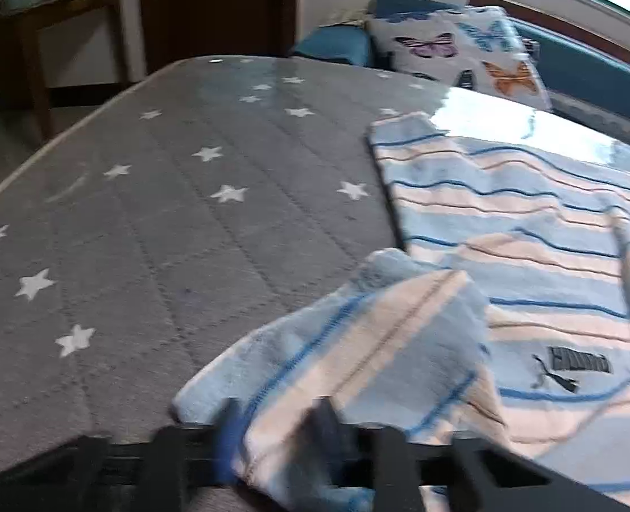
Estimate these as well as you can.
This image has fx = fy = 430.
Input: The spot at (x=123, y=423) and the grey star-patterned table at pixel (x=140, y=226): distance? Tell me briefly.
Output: Roughly 13 cm in a straight line.
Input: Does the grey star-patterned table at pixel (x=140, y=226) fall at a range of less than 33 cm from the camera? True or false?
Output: True
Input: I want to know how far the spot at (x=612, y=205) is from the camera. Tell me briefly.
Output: 34 cm or so.
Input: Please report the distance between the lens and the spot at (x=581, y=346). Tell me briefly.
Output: 19 cm from the camera.
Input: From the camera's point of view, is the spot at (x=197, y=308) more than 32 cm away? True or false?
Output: False
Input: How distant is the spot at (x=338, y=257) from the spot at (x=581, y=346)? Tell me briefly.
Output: Around 15 cm, point to point.
